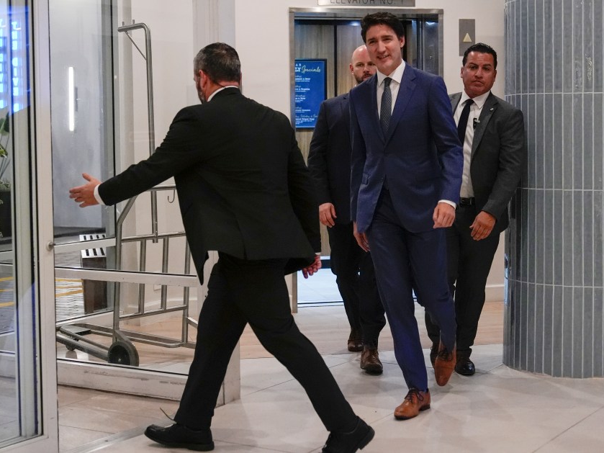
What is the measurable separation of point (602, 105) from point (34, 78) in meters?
2.64

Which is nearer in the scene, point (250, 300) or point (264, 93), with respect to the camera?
point (250, 300)

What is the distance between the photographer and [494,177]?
4.48 metres

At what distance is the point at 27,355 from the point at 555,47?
2790 mm

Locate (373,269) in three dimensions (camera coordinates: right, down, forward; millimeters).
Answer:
(364, 221, 4689)

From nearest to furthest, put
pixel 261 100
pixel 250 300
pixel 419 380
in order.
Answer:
pixel 250 300 → pixel 419 380 → pixel 261 100

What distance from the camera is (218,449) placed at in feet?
11.0

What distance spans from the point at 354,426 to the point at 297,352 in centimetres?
32

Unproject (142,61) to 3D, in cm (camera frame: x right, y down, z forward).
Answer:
(-75, -78, 432)

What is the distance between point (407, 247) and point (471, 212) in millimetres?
756

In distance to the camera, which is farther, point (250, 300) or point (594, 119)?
point (594, 119)

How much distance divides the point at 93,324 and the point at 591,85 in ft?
8.93

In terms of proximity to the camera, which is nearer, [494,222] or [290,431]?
[290,431]

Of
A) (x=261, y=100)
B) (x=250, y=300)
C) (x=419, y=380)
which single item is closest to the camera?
(x=250, y=300)

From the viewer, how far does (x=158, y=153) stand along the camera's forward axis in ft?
9.99

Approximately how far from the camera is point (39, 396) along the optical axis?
320 centimetres

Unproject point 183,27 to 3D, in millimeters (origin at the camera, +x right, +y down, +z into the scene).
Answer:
(-525, -883, 4080)

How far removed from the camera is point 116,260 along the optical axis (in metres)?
4.36

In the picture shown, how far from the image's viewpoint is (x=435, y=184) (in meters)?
3.83

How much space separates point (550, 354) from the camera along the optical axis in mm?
4474

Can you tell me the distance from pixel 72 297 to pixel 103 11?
4.82ft

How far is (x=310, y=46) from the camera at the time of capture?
7696 mm

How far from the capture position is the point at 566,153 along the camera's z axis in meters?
4.39
